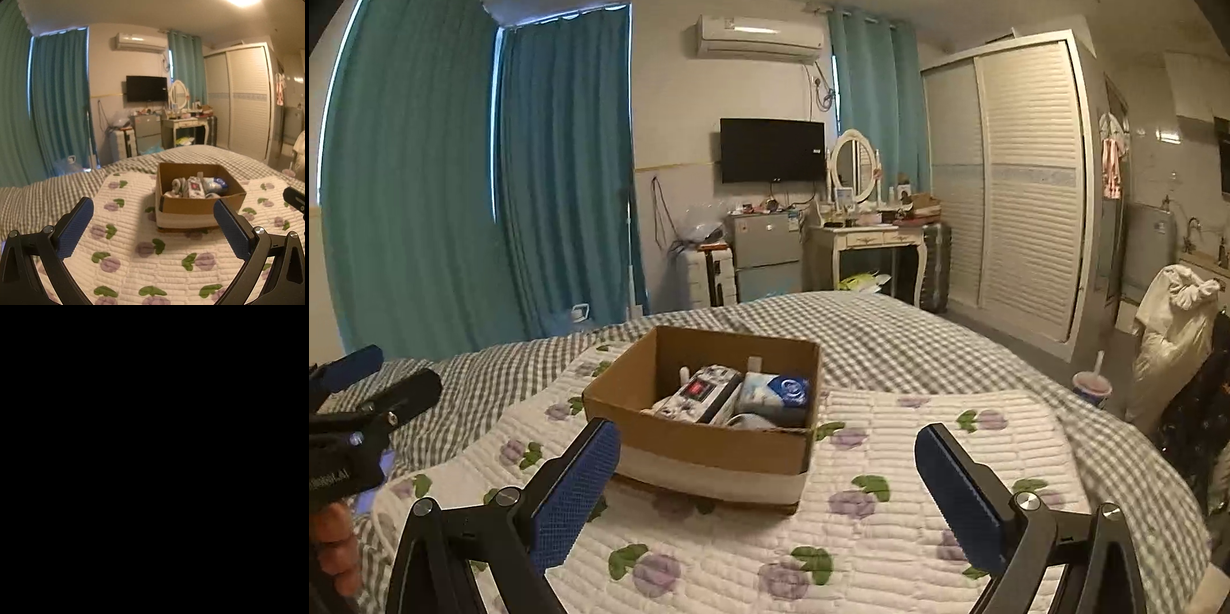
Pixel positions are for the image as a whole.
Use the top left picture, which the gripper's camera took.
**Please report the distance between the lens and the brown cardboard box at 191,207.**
27.9 centimeters

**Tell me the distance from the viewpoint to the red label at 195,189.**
34.4 centimeters

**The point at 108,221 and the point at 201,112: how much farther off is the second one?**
206.3 centimeters

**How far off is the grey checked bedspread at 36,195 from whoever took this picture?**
42.9 centimeters

